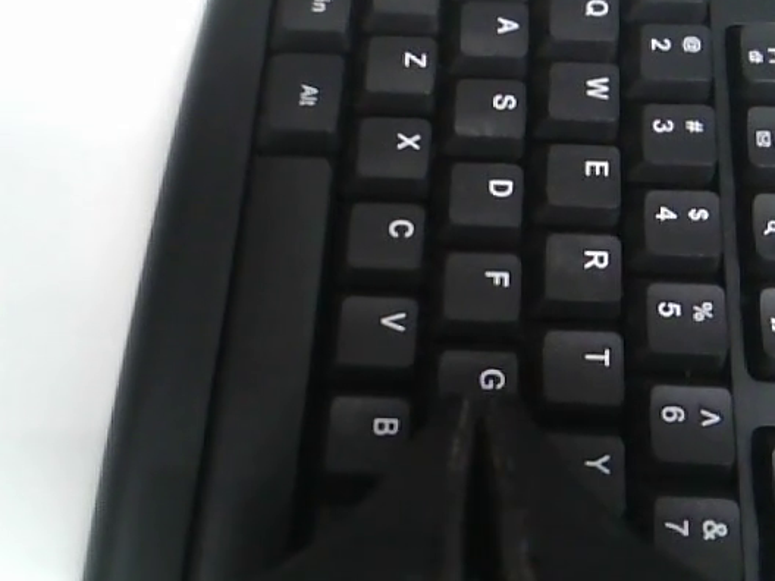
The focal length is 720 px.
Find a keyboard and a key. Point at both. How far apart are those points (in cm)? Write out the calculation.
Keyboard: pixel (565, 187), depth: about 14.1 cm
Key: pixel (301, 103), depth: about 14.9 cm
Gap across the image: about 5.6 cm
Depth gap = 14.9 - 14.1 = 0.8 cm
Distance = sqrt(gap across the image^2 + depth gap^2) = sqrt(5.6^2 + 0.8^2) = 5.7 cm
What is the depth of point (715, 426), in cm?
12.7
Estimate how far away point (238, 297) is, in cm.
13.8
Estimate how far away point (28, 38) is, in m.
0.173
